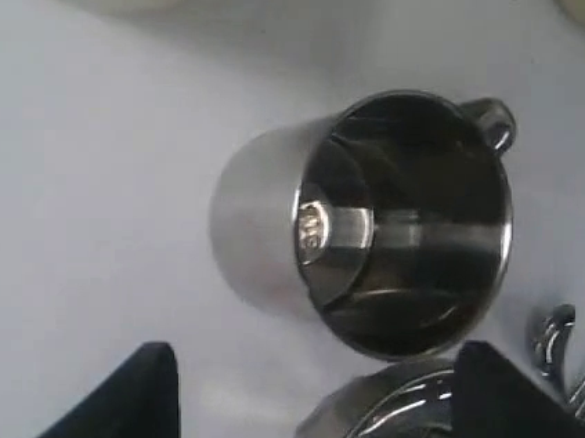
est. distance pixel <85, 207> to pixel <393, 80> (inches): 6.0
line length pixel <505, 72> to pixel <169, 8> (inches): 7.0
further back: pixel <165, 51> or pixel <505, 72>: pixel <505, 72>
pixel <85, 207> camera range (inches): 9.8
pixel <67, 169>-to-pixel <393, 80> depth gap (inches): 2.7
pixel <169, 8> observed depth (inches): 10.4
